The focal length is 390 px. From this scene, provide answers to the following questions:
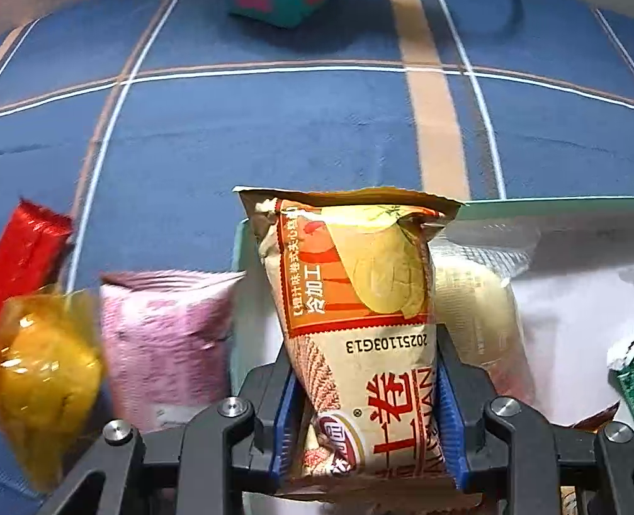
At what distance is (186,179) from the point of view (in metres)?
0.198

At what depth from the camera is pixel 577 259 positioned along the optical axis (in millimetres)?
174

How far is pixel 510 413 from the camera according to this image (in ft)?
0.233

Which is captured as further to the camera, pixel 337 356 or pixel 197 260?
pixel 197 260

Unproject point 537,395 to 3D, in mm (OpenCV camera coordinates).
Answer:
(100, 66, 151)

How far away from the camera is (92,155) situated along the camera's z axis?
0.682ft

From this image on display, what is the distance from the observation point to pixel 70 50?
0.256m

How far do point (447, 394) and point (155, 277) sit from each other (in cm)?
11.1

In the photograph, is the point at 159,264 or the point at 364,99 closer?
the point at 159,264

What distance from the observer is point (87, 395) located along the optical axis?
0.369 feet

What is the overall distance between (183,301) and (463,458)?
0.101 m

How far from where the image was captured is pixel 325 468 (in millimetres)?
81

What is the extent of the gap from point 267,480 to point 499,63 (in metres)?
0.283

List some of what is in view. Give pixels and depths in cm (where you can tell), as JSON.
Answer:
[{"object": "tan egg-roll pack", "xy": [366, 308], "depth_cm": 8.6}, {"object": "blue plaid cloth", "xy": [271, 131], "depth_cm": 20.8}, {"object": "pink pack", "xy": [164, 345], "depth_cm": 12.1}, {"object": "red bar", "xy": [13, 282]}, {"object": "yellow pack", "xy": [45, 371], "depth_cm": 9.8}]

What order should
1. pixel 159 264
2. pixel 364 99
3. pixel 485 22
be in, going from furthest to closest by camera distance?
pixel 485 22 → pixel 364 99 → pixel 159 264

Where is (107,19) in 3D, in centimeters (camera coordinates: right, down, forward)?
(-20.1, -21.1, 26.9)

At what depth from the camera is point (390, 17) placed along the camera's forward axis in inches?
9.90

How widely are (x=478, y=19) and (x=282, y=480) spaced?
0.331 meters
